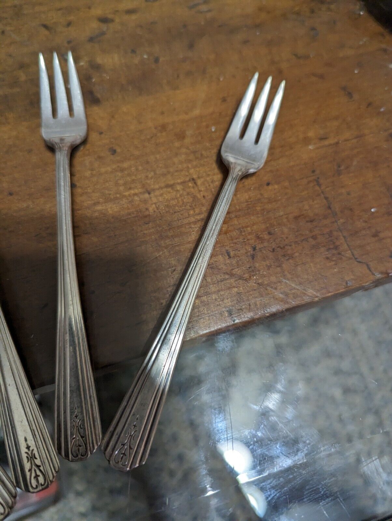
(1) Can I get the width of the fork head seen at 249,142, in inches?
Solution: 0.6 inches
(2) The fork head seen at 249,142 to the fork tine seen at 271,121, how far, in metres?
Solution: 0.013 metres
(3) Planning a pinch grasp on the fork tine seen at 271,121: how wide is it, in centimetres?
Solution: 0.4 centimetres
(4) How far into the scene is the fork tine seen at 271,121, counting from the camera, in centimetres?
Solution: 18.7 centimetres
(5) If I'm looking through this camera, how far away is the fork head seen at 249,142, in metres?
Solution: 0.183 metres
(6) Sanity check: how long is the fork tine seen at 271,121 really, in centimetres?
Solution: 3.0 centimetres
